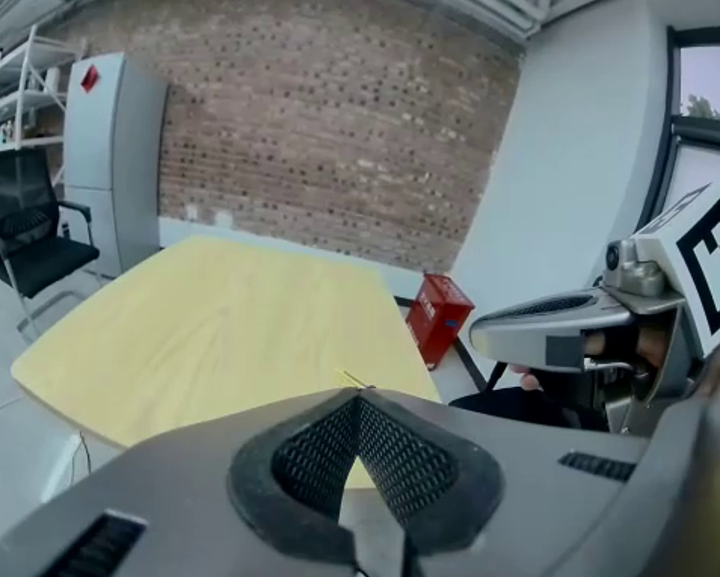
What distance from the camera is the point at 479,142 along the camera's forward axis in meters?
1.441

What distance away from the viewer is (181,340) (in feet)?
0.865

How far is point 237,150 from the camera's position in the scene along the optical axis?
1.345m

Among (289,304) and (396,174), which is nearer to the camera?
(289,304)

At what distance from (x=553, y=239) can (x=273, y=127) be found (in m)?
1.874

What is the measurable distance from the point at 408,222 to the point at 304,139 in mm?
993

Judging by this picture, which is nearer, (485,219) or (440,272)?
(485,219)

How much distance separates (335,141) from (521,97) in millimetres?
1477

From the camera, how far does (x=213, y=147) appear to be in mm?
1305

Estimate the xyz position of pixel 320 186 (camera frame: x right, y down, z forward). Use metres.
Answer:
(-0.284, -0.741, 1.546)

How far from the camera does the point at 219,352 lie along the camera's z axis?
27.1 cm

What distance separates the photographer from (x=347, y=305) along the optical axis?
1.516ft

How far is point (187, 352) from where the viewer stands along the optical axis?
0.252 metres

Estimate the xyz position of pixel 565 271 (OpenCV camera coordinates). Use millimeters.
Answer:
(1030, -76, 917)

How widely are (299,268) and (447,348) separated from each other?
1.098 m

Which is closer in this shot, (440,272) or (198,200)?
(198,200)

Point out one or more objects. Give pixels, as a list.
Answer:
- knife (353, 382)

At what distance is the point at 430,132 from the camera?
55.00 inches
